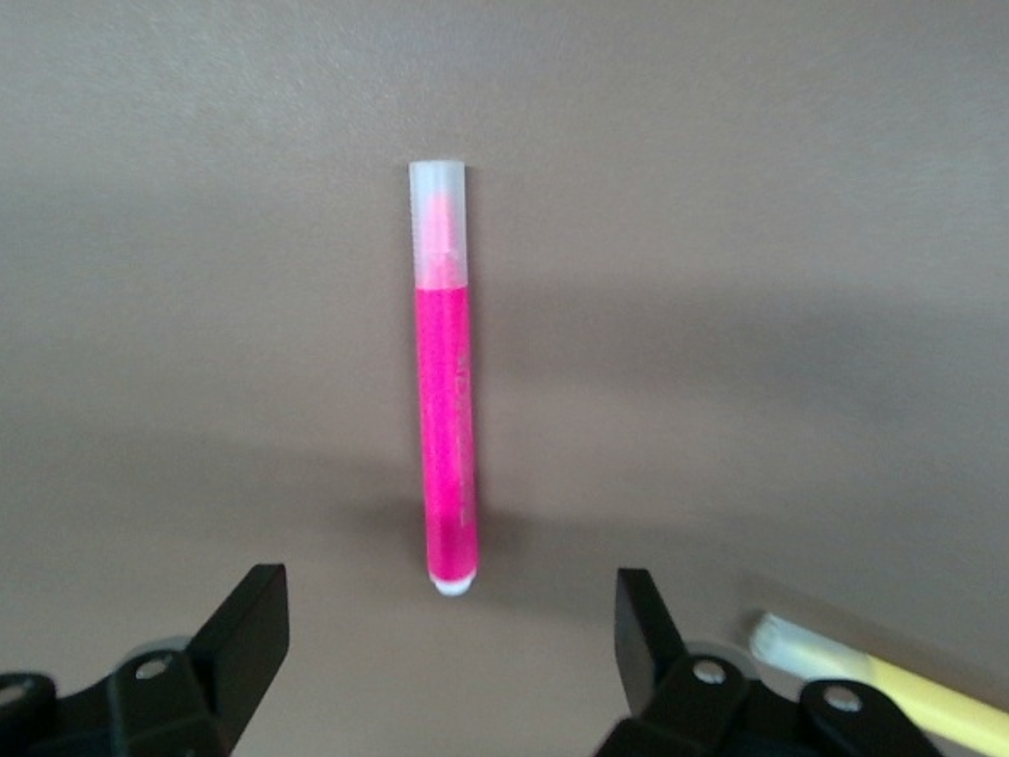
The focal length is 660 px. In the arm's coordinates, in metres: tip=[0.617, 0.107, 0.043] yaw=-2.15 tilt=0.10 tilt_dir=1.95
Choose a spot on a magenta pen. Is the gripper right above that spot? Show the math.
Magenta pen: at (438, 196)
Spot straight below the gripper: (473, 516)
Gap right in the image ≈ -0.007 m
Gap up in the image ≈ 0.097 m
Image right, in the arm's axes = (cos(yaw), sin(yaw)) = (cos(-2.15), sin(-2.15)) = (-0.547, -0.837)
Image up, in the arm's axes = (-sin(yaw), cos(yaw)) = (0.837, -0.547)
Move = gap right × image right + gap up × image up = -0.007 × (-0.547, -0.837) + 0.097 × (0.837, -0.547) = (0.085, -0.047) m
Target = tip + move = (0.617, 0.107) + (0.085, -0.047) = (0.702, 0.060) m
Length of the move = √(0.085² + (-0.047)²) = 0.097 m
Lined up (within 0.02 m)? 0.097 ≥ 0.02, so no
